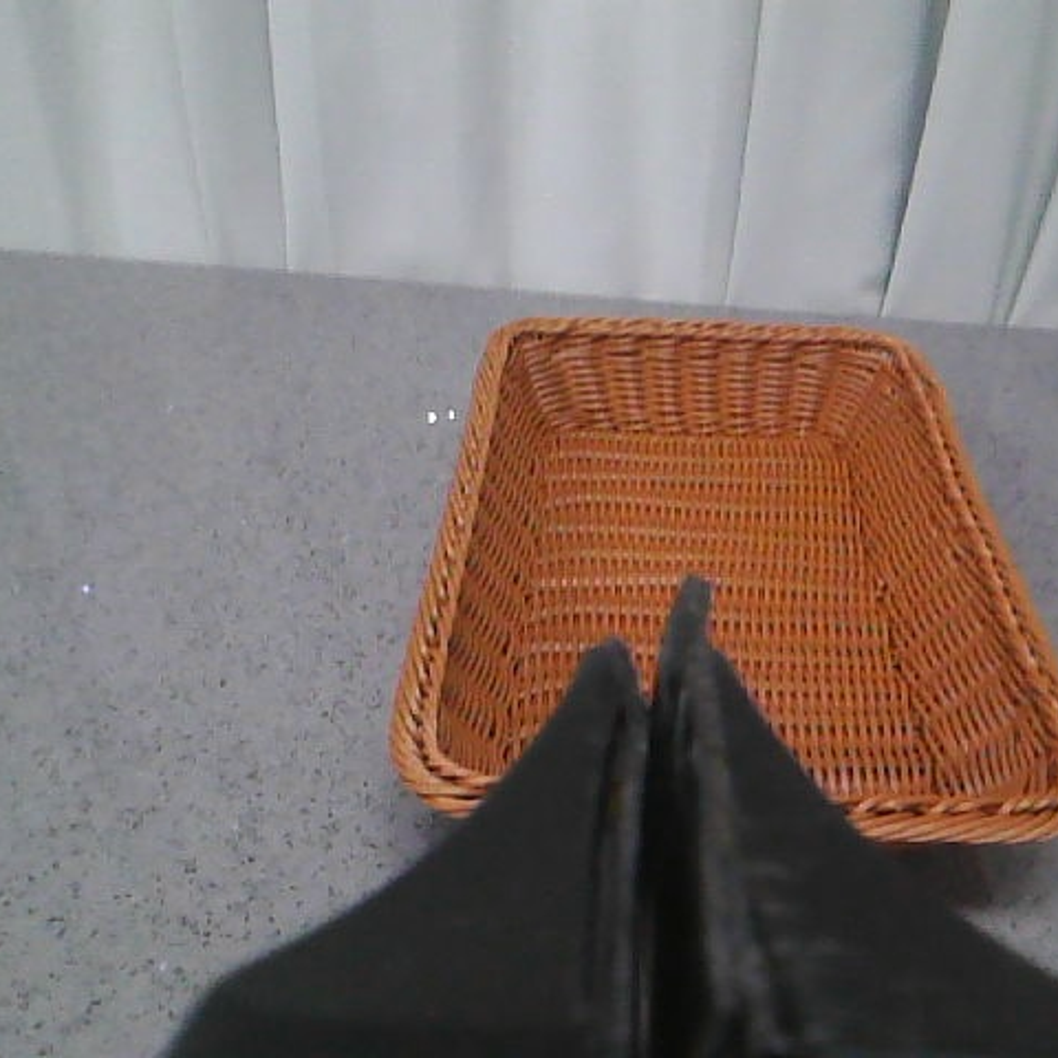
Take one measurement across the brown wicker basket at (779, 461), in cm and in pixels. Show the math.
True span ≈ 24.3 cm
Edge pixels: (433, 556), (1025, 594)
Apparent span = √((1025 - 433)² + (594 - 556)²) = 593 px
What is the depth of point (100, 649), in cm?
47.6
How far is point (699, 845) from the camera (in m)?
0.080
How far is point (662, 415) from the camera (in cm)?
62.8
